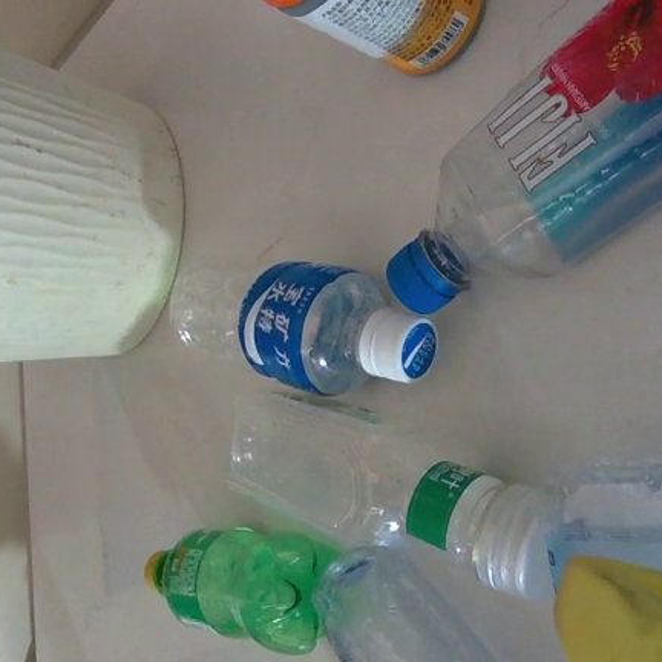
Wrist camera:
which direction in depth does the blue-capped bottle seen at (313, 325) travel to get to the blue-labelled bottle seen at (633, 108): farther from the camera or closer to it?
closer
Horizontally speaking, does the green label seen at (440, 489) need to move left or right to be in the middle of the image?
left
Is the blue-labelled bottle seen at (633, 108) to the left or right of the blue-capped bottle seen at (313, 325) in the image?
right
Compared with the blue-labelled bottle seen at (633, 108), is the green bottle seen at (242, 583) down or up in the picture?
down
To bring the green label to the green bottle seen at (242, 583), should the robot move it toward the left or the right side of the image?
left
To bring the blue-labelled bottle seen at (633, 108) over to the blue-capped bottle seen at (313, 325), does the robot need to move it down or up in the image?
down
To reach the green label, which vertical direction in the picture must the blue-labelled bottle seen at (633, 108) travel?
down
Would the blue-capped bottle seen at (313, 325) turn out narrow enough for fingers spreading to 130 millimetres? (Y/N)
Y
